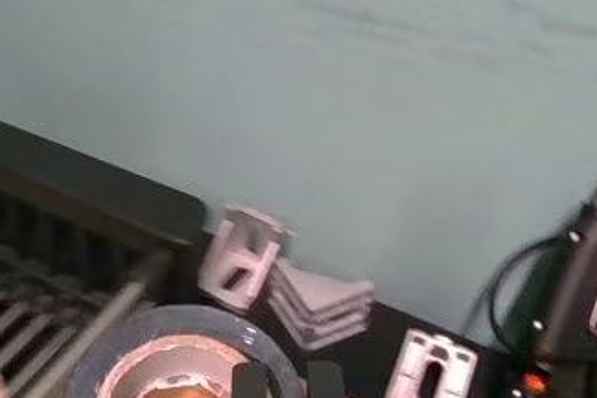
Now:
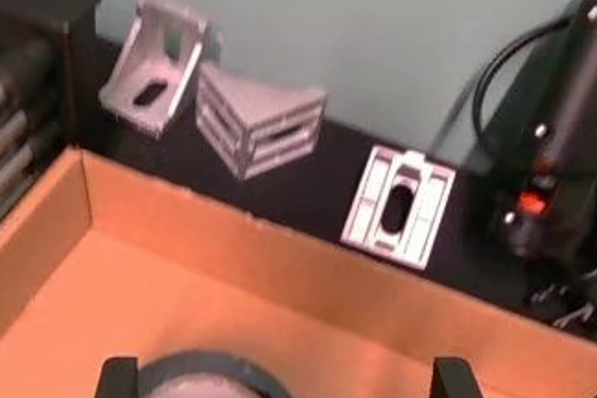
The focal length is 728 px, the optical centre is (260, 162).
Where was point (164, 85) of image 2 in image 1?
[245, 272]
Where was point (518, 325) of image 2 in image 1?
out of view
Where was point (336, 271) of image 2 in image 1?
out of view
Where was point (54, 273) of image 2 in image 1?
out of view
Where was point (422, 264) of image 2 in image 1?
out of view
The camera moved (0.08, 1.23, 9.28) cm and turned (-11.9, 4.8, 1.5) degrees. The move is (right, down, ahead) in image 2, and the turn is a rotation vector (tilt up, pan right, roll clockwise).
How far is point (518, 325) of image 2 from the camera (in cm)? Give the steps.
Same point in image 1: out of view, so can't triangulate
Estimated depth ≈ 23.1 cm
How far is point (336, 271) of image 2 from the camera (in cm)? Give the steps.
Same point in image 1: out of view, so can't triangulate
Estimated depth ≈ 24.7 cm
